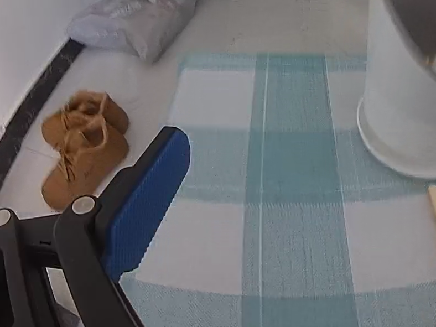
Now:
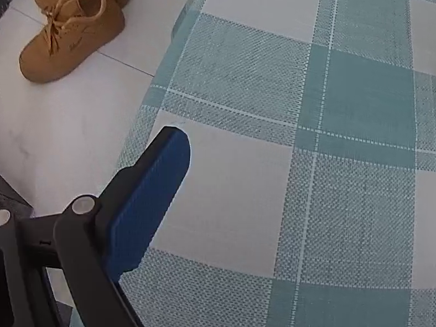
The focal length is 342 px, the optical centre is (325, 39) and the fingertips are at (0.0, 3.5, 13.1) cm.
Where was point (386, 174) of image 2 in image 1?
[318, 212]
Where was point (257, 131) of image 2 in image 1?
[217, 199]
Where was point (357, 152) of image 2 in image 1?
[293, 200]
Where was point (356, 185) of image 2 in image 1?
[296, 224]
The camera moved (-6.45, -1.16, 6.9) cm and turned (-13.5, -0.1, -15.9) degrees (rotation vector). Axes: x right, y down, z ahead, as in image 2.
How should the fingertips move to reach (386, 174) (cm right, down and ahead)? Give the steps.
Same point in image 1: (318, 212)
Lens distortion: too large to triangulate
Depth ≈ 17.6 cm
Right of the camera ≈ 3.4 cm
Down from the camera ≈ 7.4 cm
Offset = (right, down, depth) − fingertips = (3.4, 7.4, 17.6) − (0.0, 3.5, 13.1) = (3.4, 3.9, 4.5) cm
Would closing now pinch that exact spot? no
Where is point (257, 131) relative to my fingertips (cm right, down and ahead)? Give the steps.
Same point in image 1: (217, 199)
Lens distortion: too large to triangulate
Depth ≈ 17.3 cm
Right of the camera ≈ -3.6 cm
Down from the camera ≈ 4.9 cm
Offset = (right, down, depth) − fingertips = (-3.6, 4.9, 17.3) − (0.0, 3.5, 13.1) = (-3.6, 1.4, 4.2) cm
Would closing now pinch that exact spot? no
